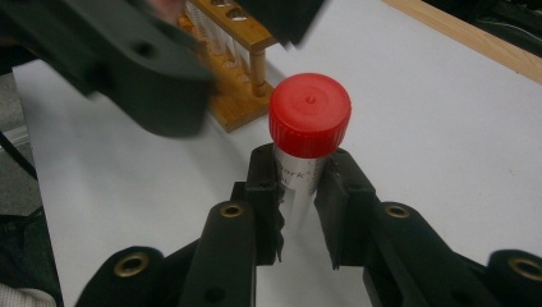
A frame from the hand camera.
Under 6 cm from the camera, the red-capped tube at (x=301, y=166)? (Y/N)
N.
How far does the spot at (x=125, y=232) sit from the red-capped tube at (x=301, y=166) in centimeters?
19.2
The spot at (x=83, y=134) or the spot at (x=345, y=197): which one is farther away from the camera?
spot at (x=83, y=134)
